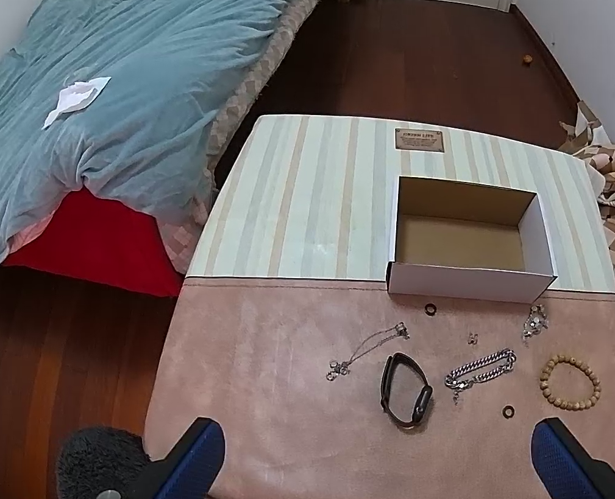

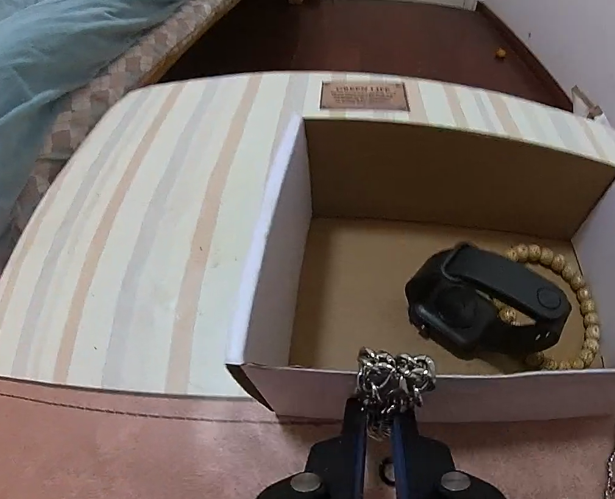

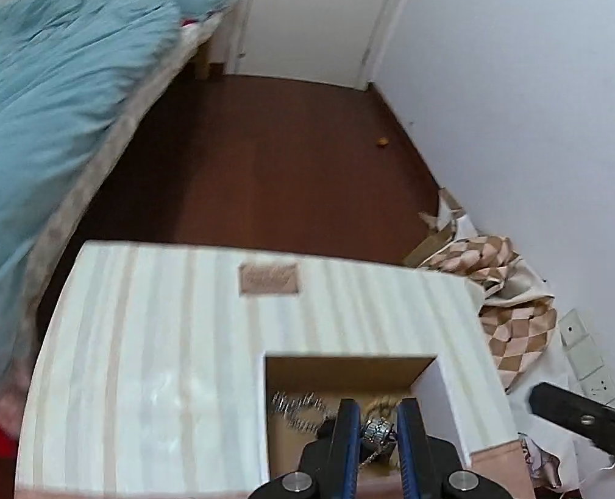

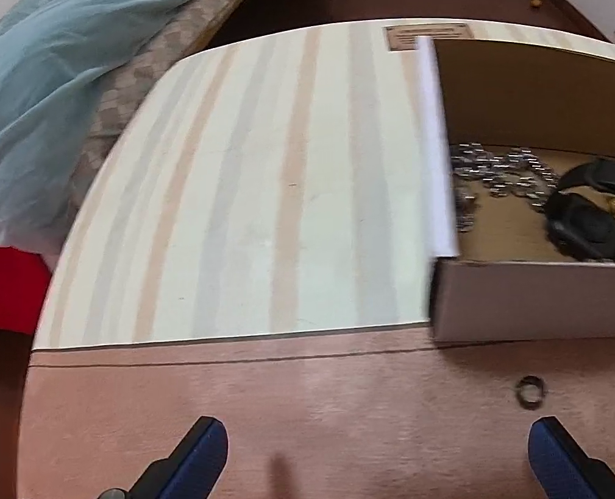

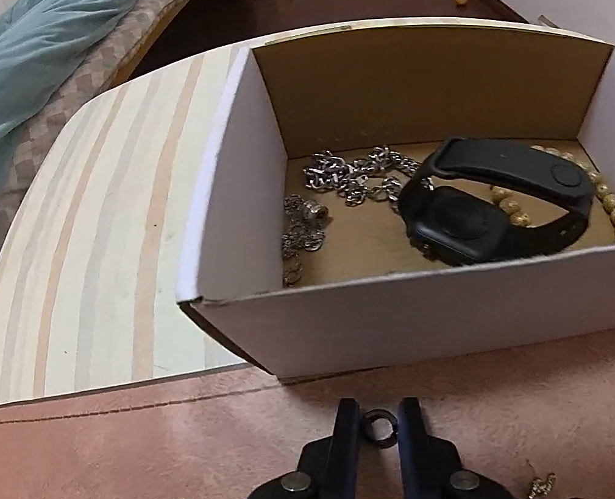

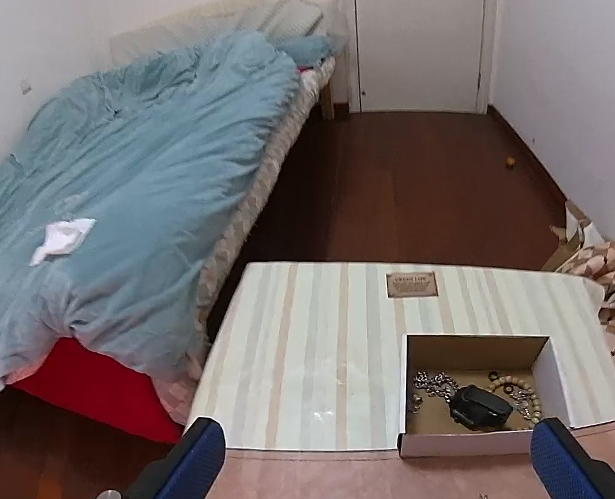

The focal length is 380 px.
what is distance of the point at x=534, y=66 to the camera The point at x=534, y=66 sits about 146.7 cm away.
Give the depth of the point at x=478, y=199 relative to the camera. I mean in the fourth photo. The depth is 17.4 cm.
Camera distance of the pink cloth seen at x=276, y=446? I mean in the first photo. Roughly 34.3 cm.
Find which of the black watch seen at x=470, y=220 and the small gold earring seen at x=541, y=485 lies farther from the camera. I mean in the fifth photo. The black watch is the farther one.
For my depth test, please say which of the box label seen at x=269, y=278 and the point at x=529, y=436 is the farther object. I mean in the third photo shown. the point at x=529, y=436
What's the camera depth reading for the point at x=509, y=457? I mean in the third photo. It's roughly 33.9 cm from the lens.
